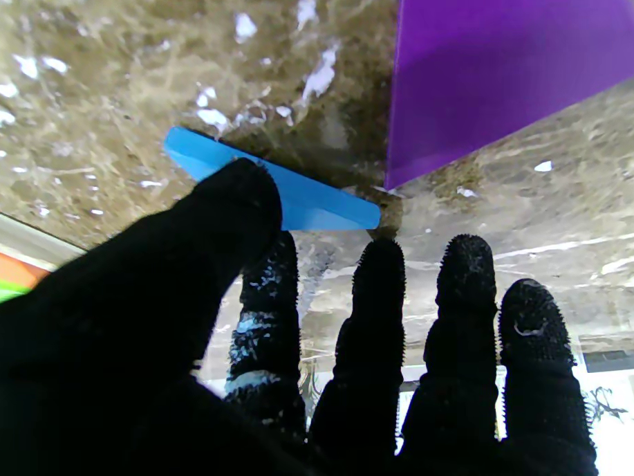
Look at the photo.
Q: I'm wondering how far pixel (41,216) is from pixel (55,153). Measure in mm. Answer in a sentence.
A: Taking depth into account, pixel (55,153) and pixel (41,216) are 48 millimetres apart.
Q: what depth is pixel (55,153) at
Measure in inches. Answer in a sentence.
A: The estimated depth of pixel (55,153) from the camera is 4.7 inches.
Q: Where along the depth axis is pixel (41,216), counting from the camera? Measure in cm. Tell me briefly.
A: The camera sees pixel (41,216) at a depth of 15.4 centimetres.
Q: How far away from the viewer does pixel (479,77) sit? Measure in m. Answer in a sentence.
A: From the viewpoint of this photo, pixel (479,77) is 0.079 metres away.
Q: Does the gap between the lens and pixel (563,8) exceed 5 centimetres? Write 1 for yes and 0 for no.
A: 1
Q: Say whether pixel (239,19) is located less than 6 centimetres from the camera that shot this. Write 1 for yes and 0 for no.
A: 0
